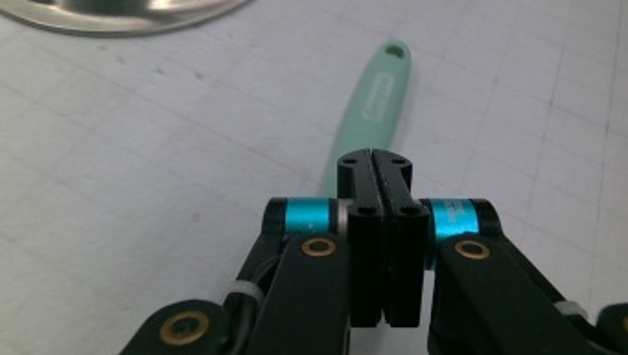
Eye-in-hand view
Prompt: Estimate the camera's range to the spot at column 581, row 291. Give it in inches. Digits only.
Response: 4.8

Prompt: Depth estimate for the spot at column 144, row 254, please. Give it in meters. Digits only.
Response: 0.117

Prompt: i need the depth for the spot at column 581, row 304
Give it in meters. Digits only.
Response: 0.120

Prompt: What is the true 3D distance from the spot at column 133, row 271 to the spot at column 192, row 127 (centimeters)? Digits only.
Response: 5.1

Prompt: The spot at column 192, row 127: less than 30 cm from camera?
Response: Yep.

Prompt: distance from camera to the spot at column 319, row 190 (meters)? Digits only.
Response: 0.131

